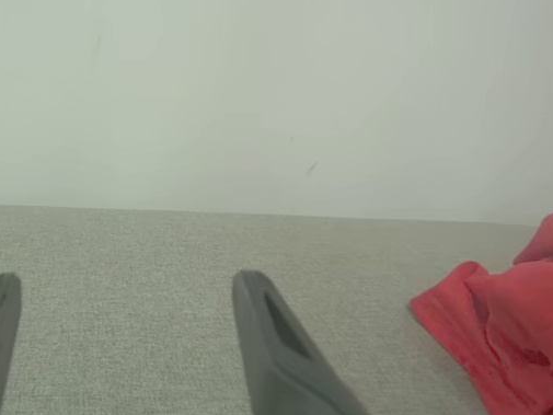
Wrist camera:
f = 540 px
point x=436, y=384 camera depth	0.309 m
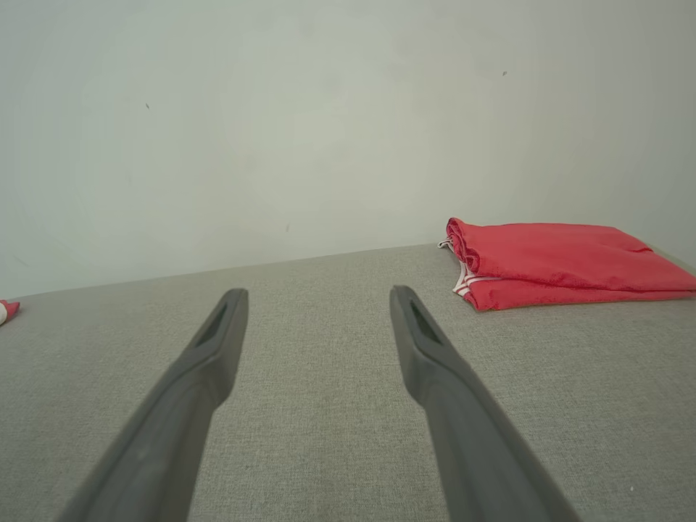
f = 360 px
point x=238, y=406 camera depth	0.258 m
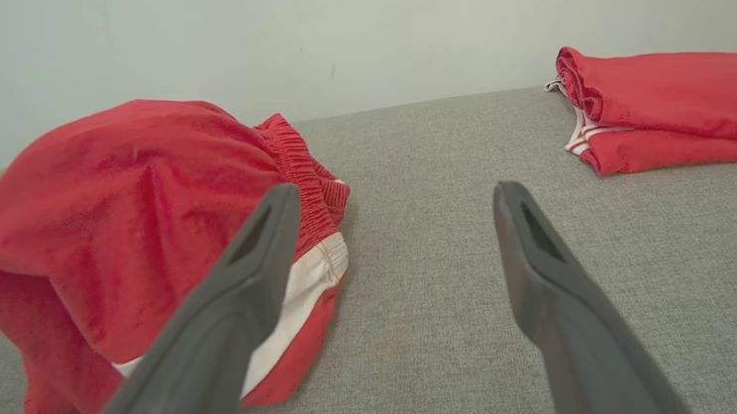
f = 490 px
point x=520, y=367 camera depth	0.208 m
